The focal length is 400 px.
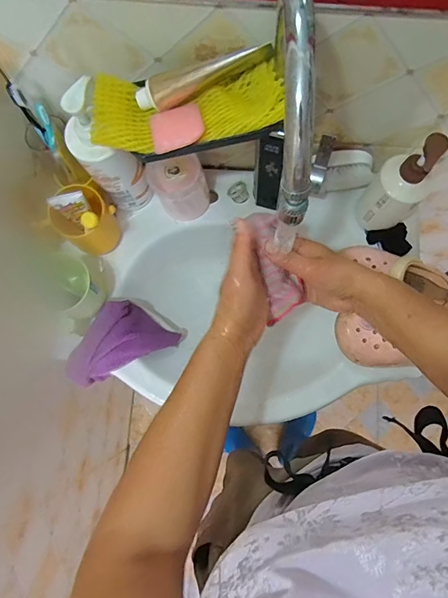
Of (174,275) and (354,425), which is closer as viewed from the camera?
(174,275)

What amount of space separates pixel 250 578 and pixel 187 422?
0.152 metres

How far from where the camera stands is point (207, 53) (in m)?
0.458

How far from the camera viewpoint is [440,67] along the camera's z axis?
1.499 ft

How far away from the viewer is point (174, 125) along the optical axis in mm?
452

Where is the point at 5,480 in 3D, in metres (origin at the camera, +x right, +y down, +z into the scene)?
(-0.304, 0.252, 0.553)

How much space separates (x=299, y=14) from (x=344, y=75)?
0.781 feet

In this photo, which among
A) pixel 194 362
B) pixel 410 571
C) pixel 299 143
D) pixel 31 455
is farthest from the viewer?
pixel 31 455

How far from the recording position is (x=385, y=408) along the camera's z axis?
4.670 feet

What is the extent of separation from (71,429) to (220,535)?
17.86 inches

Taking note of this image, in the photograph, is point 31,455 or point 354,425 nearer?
point 31,455

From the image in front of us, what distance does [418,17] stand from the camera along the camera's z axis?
393mm

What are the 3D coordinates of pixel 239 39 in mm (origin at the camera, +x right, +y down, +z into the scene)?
(17, -283, 433)

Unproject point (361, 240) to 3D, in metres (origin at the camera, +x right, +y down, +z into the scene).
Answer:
(0.230, -0.098, 0.666)

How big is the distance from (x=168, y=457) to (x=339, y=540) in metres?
0.166

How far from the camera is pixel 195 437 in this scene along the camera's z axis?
362 millimetres

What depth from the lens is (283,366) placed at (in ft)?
2.227

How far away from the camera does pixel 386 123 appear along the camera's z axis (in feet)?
1.823

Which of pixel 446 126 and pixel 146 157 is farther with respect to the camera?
pixel 446 126

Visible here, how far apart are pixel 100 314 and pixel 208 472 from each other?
0.340m

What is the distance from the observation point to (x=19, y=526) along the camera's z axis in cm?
61.6

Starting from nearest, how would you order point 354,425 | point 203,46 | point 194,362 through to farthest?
point 194,362 < point 203,46 < point 354,425

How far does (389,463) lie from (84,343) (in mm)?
448
